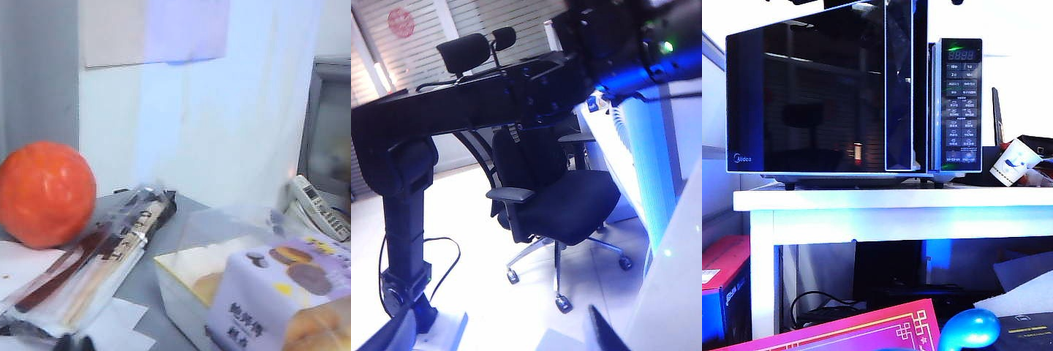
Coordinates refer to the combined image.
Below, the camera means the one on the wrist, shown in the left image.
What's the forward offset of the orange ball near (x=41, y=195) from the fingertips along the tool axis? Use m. Around 0.192 metres to go.
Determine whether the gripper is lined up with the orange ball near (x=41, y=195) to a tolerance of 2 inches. no
